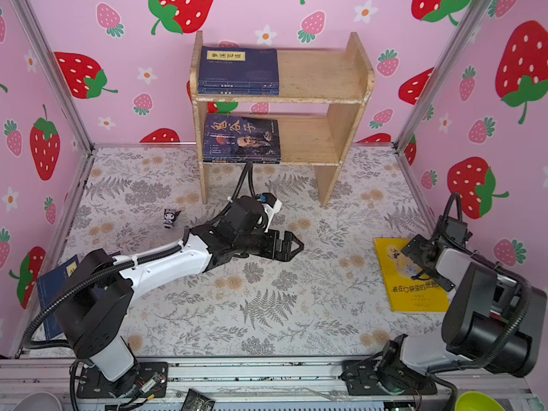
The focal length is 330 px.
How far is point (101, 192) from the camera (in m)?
1.108
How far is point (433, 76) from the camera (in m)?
1.045
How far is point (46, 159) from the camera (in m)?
1.008
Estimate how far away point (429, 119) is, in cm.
112.5
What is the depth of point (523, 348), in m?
0.436
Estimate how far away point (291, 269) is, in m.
0.935
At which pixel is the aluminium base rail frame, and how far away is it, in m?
(305, 390), 0.745 m
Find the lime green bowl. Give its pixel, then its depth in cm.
(472, 408), 71.0 cm
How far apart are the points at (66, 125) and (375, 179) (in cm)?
109.7
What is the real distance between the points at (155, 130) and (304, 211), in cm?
62.3
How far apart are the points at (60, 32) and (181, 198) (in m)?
0.604
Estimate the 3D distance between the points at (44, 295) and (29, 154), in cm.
38.6
